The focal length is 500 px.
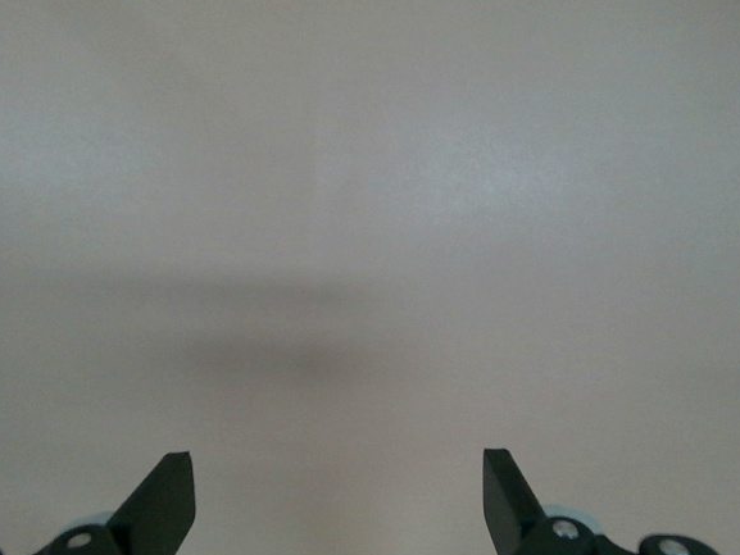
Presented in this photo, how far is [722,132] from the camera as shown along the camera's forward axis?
0.542 metres

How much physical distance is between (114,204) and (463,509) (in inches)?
22.42

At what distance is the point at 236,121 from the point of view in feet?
1.890

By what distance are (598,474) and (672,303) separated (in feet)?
0.738

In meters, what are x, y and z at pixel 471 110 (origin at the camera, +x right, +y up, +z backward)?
(0.114, 0.188, -0.557)

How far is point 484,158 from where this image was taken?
1.846ft

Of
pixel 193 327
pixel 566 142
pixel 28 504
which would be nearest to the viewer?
pixel 566 142

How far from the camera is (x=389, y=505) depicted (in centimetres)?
62.1

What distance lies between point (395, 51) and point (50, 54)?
1.333 feet

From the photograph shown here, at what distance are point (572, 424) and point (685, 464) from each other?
0.474 feet

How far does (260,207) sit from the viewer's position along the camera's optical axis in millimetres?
586

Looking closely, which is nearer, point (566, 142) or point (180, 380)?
point (566, 142)

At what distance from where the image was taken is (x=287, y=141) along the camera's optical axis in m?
0.575

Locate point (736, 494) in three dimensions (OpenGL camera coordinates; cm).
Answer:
(44.2, -26.1, -59.0)

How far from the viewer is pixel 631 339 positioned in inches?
22.69

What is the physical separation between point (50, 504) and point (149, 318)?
295 mm

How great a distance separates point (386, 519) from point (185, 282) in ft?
1.275

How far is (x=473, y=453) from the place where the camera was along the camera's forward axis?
0.605 metres

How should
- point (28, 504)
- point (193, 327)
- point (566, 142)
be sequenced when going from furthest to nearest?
point (28, 504), point (193, 327), point (566, 142)

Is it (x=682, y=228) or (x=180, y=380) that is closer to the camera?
(x=682, y=228)

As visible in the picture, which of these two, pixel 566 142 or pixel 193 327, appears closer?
pixel 566 142

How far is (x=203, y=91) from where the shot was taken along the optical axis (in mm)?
575

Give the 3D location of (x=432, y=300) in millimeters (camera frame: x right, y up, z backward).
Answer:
(74, -27, -586)
